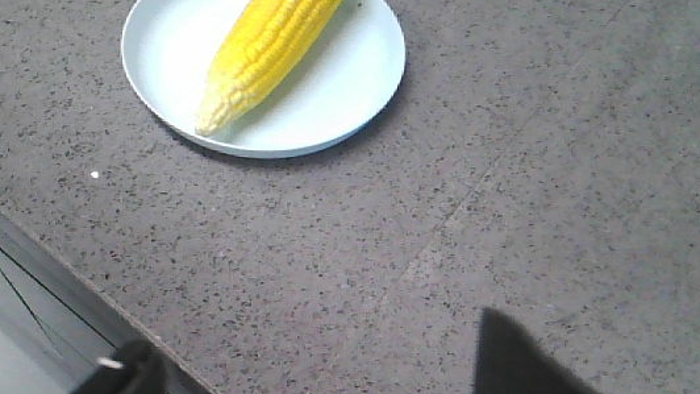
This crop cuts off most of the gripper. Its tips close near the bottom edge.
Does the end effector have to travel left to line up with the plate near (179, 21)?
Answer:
yes
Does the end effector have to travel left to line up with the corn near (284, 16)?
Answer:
yes
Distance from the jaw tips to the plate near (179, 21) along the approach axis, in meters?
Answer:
Estimated 0.37 m.
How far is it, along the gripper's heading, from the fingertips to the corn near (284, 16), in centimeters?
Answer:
Roughly 31 cm ahead of the tips.
